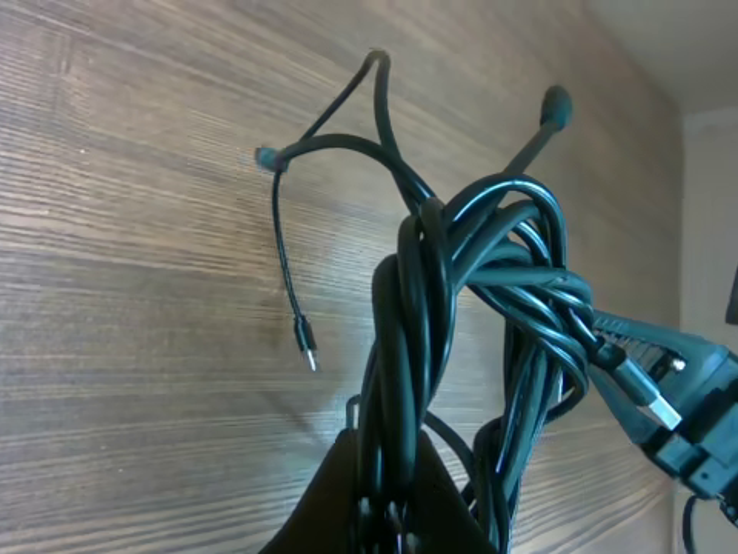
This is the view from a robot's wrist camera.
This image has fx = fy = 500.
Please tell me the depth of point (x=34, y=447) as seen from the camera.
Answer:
22.3 cm
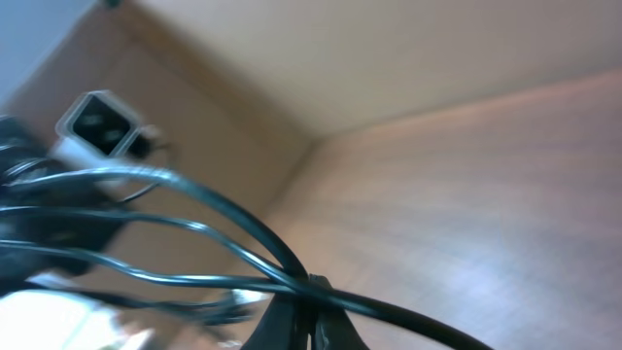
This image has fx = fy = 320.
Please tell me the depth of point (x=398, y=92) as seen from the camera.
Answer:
58.0 cm
